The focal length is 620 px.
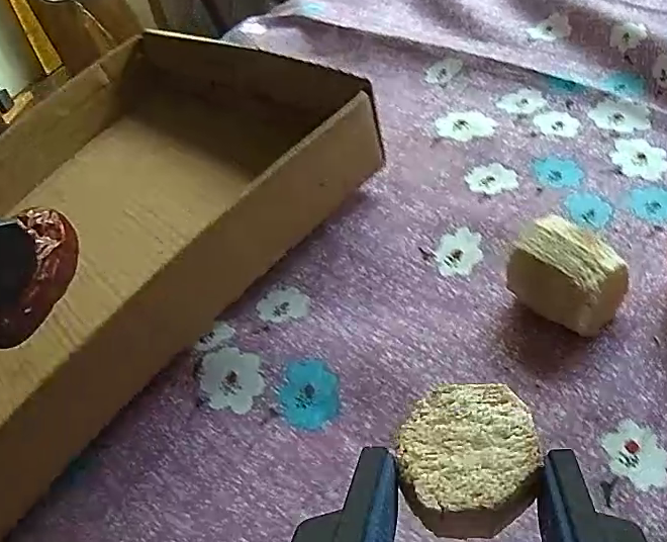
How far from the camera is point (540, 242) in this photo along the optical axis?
0.583 ft

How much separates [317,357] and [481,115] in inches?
5.60

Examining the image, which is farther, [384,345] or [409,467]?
[384,345]

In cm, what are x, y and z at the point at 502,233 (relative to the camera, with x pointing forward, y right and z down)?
(21.9, 6.1, -1.4)

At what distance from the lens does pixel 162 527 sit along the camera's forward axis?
180 mm

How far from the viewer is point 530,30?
0.321 metres

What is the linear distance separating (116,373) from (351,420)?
0.258 ft

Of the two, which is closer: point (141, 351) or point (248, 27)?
point (141, 351)

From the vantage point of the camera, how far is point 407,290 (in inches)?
8.51

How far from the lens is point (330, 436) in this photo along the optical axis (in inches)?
7.28

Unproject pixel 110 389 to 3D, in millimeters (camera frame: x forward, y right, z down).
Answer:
(195, -75, 38)

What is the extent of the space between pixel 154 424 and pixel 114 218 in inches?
4.61

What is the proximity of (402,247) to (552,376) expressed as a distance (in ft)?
0.260

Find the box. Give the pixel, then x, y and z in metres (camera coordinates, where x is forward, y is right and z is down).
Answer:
[267, 174], at (0.207, -0.023, -0.032)

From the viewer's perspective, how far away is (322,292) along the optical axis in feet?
0.747

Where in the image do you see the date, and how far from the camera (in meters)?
[34, 282], 0.155 meters

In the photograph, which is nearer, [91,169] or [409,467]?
[409,467]

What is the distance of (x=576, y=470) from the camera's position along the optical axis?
10.1 centimetres

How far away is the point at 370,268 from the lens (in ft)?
0.749
